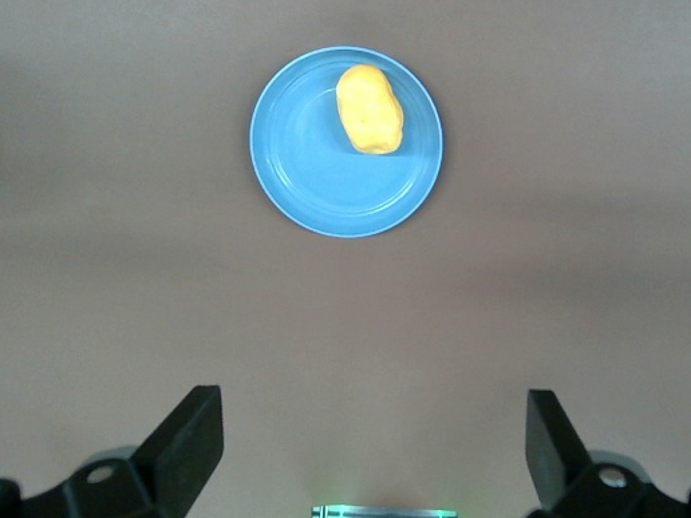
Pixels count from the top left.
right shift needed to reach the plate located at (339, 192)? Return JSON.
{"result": false}

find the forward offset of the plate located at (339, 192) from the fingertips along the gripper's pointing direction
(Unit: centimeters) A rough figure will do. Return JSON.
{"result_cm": 41}

